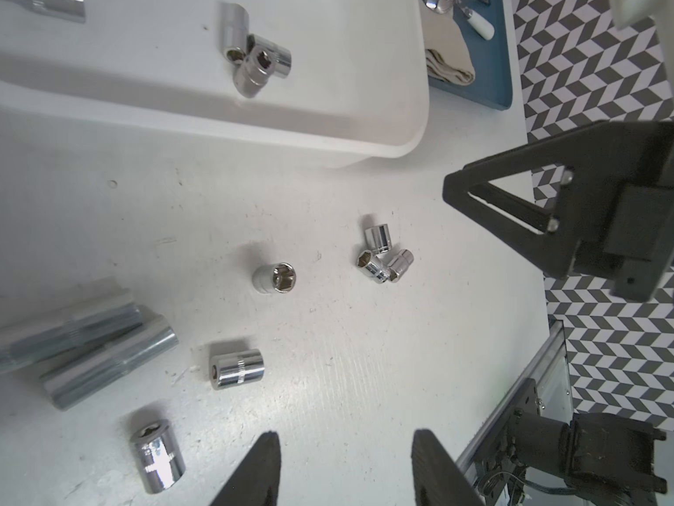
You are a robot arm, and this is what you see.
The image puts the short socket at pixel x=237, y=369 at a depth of 15.6 cm.
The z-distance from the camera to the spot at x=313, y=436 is 20.5 cm.
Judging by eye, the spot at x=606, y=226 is 13.7 cm from the camera.
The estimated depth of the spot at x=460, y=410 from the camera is 33.5 cm.
